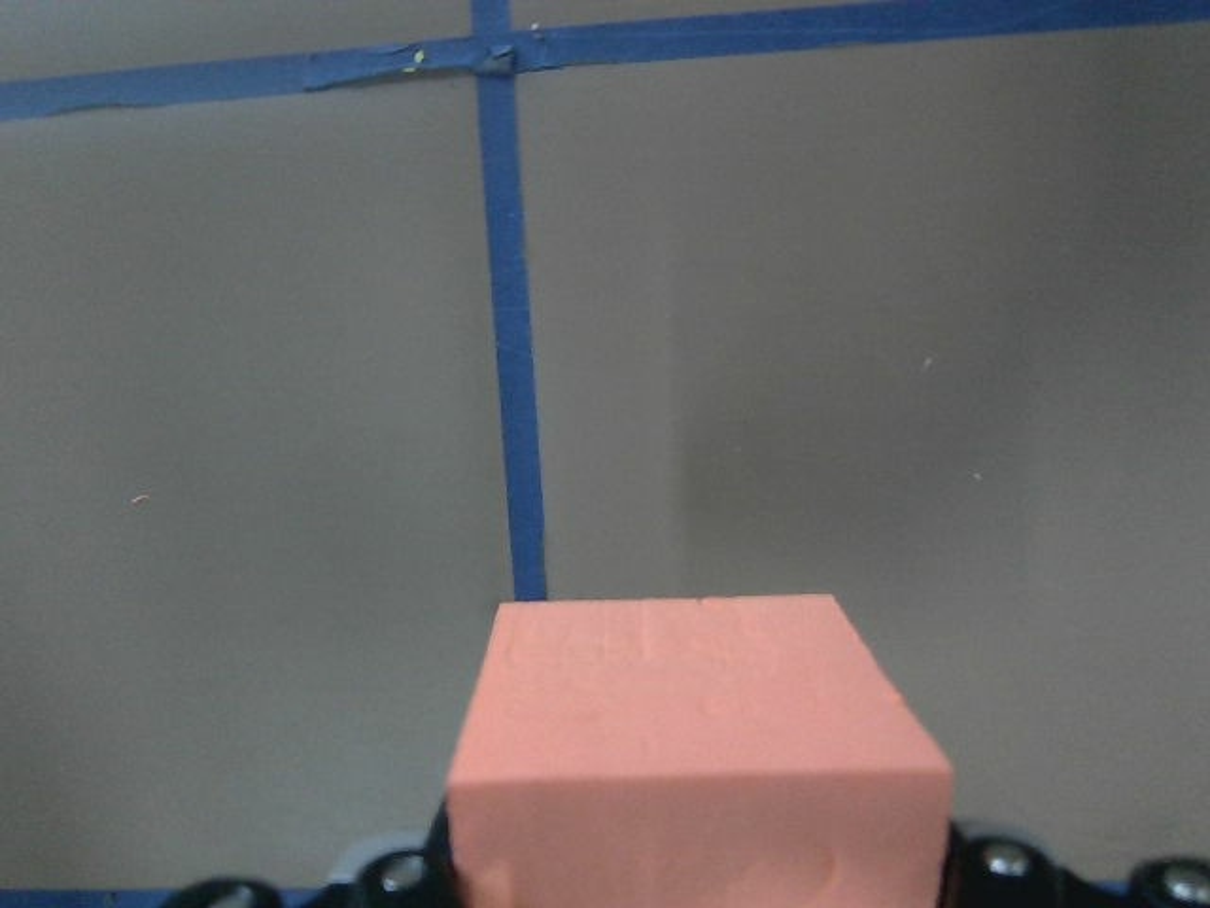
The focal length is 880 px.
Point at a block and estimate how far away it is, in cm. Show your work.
Location: (662, 751)
Opposite edges: (456, 751), (940, 751)
Size in the image = 940 - 456 = 484 px
Real size ≈ 6.1 cm
Depth = focal length × real size / size in the image = 880 × 6.1 / 484 = 11.1 cm
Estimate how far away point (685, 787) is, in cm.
10.4
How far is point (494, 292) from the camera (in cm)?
23.3
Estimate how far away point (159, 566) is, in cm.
25.3
